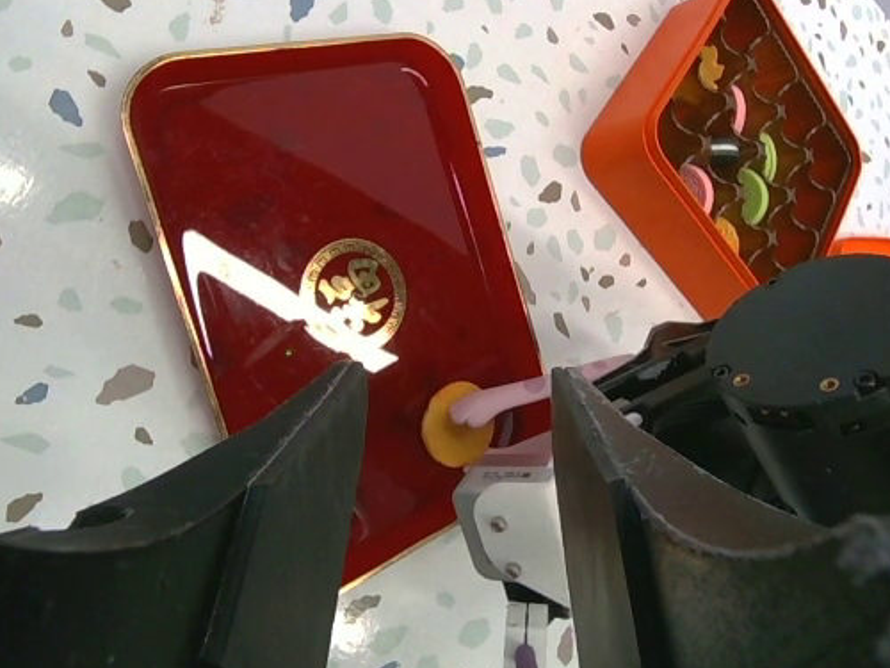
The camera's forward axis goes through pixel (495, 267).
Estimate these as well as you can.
How would the fingertips need to move, in m along the camera axes x forward, y left, z up, to reach the orange cookie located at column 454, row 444? Give x, y, z. (0.206, 0.013, -0.066)
